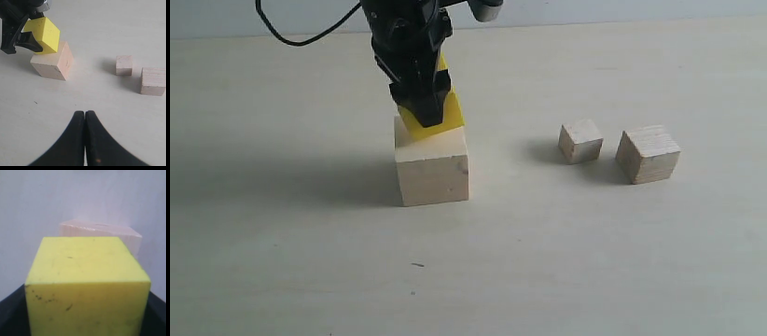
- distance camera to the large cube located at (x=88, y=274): 7.4 cm
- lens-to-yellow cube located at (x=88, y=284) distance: 6.8 cm
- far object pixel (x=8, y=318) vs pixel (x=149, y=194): Pixel (x=149, y=194)
